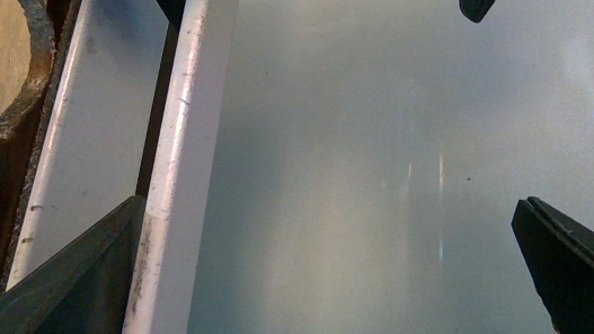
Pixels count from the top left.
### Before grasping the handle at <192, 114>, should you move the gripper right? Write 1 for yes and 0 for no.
0

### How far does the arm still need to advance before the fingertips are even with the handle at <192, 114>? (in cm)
~0.6 centimetres

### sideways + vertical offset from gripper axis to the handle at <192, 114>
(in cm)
left: 3.0 centimetres; up: 2.2 centimetres

